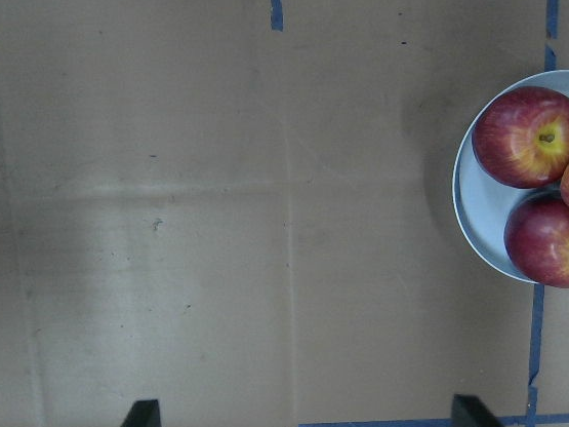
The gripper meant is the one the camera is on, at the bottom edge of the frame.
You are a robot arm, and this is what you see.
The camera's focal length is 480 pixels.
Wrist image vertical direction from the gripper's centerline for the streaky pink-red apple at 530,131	up
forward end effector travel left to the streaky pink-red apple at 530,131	8.0 inches
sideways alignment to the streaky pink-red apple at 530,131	right 7.1 inches
